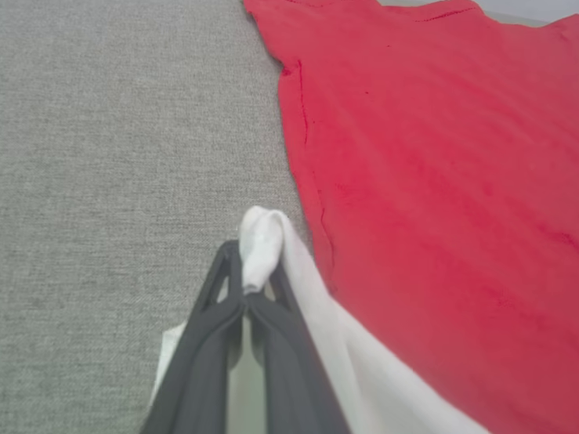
Estimate the camera's range to the spot at pixel [432, 328]. (in millimeters)
Answer: Approx. 156mm
So how far is the spot at pixel [569, 108] from the spot at pixel [562, 77], in millimeters?
Answer: Approx. 45mm
So is the spot at pixel [37, 68] further from the camera than 150mm, would you say?
Answer: Yep
From the camera, how far is the spot at pixel [82, 112], in millimeters?
Answer: Approx. 194mm
Depth estimate for the spot at pixel [67, 353], please. (in millimeters)
Answer: Approx. 126mm
Could you estimate how far the spot at pixel [562, 77] is from the camera, in millimeters?
Answer: Approx. 310mm
